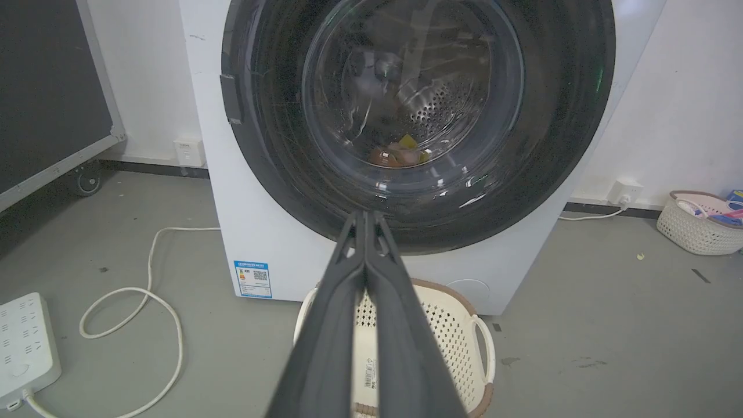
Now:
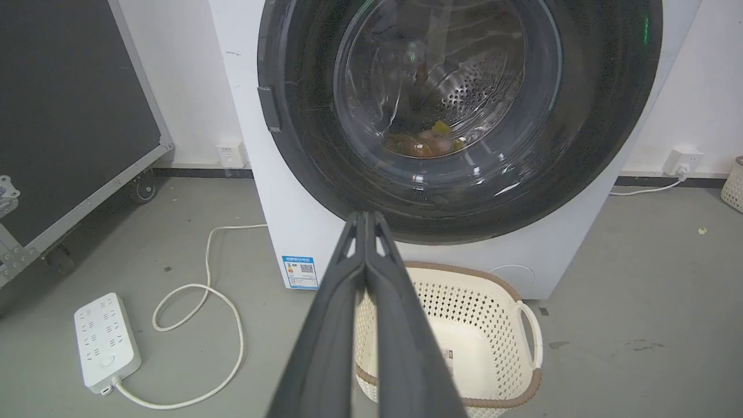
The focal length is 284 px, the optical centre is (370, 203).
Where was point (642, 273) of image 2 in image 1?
[587, 293]
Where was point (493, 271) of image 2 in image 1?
[450, 284]
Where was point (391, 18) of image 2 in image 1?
[366, 23]
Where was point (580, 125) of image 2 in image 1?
[537, 145]
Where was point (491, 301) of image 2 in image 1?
[447, 314]
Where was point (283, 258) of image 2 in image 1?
[235, 263]
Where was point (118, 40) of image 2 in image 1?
[76, 18]
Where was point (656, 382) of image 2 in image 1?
[600, 399]
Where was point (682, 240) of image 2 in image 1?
[623, 264]
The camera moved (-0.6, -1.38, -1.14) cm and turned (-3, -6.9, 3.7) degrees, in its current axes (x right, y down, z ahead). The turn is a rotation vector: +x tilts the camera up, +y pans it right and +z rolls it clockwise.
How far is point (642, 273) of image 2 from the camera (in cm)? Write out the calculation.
Same point in image 1: (587, 293)
Lens distortion: too large to triangulate
Depth by eye ≈ 71.8 cm
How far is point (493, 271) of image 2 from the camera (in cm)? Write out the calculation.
Same point in image 1: (450, 284)
Lens distortion: small
Corrected for the turn = (450, 284) rotated by (3, 6.9, -3.7) degrees = (492, 265)
Parallax in y = 265 − 271 = -6 px, too small to triangulate
Depth by eye ≈ 58.7 cm
